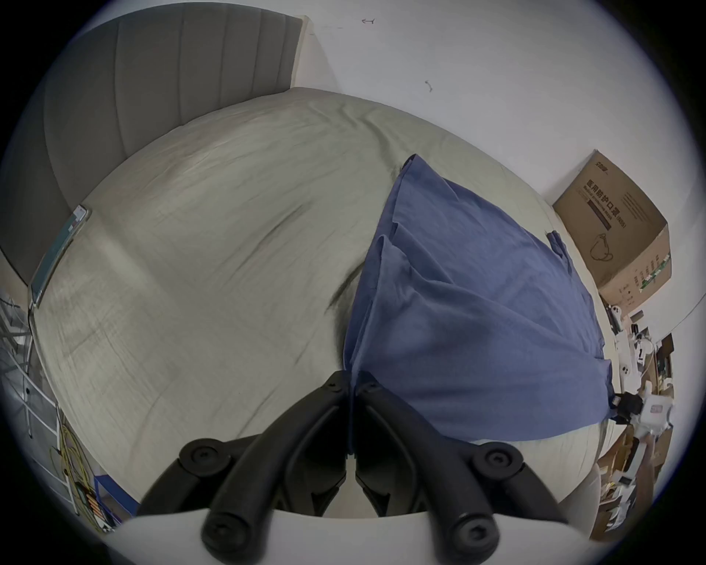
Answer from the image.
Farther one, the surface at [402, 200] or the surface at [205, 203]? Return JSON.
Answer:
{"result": "surface at [402, 200]"}
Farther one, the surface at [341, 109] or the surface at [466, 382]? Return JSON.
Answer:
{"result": "surface at [341, 109]"}
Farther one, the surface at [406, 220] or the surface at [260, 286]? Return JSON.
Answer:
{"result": "surface at [406, 220]"}
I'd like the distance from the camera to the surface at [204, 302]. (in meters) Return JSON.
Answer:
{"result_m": 0.124}
